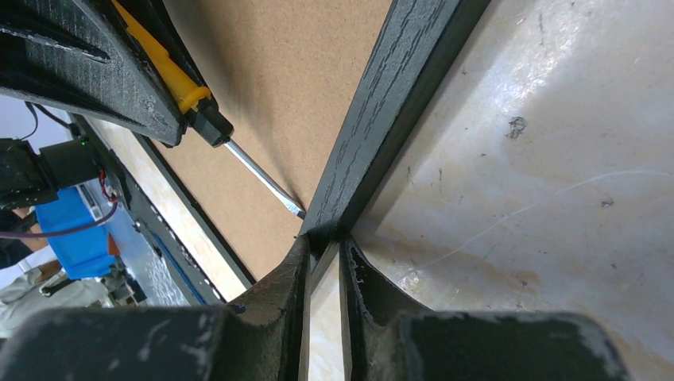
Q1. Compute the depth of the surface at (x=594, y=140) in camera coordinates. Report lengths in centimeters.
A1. approximately 7 cm

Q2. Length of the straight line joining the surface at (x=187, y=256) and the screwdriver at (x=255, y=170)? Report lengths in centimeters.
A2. approximately 28 cm

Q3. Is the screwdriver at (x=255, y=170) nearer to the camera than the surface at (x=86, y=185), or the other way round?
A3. the screwdriver at (x=255, y=170)

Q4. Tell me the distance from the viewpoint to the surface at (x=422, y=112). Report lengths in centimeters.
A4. approximately 10 cm

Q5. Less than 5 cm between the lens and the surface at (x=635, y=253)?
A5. nope

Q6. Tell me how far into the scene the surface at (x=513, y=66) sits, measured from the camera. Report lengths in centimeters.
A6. approximately 8 cm

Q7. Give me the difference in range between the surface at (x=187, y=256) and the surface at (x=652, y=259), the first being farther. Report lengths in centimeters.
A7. approximately 31 cm

